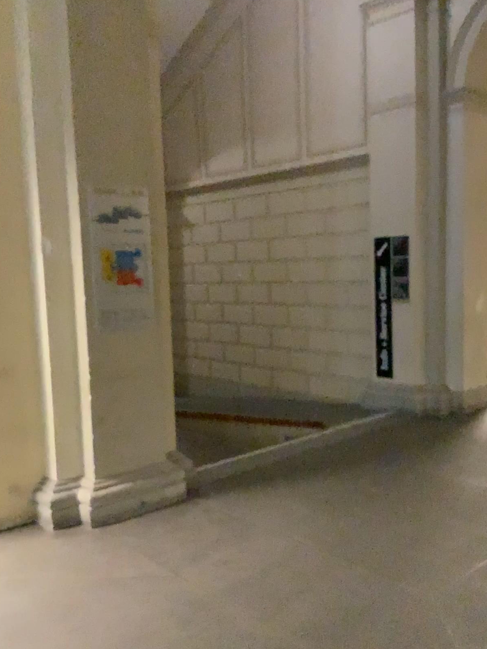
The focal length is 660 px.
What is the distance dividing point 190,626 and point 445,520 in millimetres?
1761

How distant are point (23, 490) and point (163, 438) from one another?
0.93 m

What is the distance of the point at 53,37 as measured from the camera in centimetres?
385

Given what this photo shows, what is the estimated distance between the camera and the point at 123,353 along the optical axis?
13.7 feet

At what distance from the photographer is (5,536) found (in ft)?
12.7

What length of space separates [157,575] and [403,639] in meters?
1.27

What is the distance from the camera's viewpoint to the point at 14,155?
3954 mm

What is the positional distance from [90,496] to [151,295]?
1310 millimetres

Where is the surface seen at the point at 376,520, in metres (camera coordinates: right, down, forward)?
(0.79, 1.17, 3.87)

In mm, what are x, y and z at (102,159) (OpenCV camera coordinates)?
(-867, -1017, 4066)

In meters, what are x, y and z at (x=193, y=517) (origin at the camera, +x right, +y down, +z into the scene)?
(-0.31, 1.20, 4.05)

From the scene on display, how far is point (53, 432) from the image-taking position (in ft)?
13.7

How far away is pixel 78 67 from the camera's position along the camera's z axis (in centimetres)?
394

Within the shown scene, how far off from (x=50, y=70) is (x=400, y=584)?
134 inches

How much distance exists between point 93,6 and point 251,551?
3.30m

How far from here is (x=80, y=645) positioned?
8.89ft

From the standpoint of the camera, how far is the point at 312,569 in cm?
329

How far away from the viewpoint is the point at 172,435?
4.56 metres
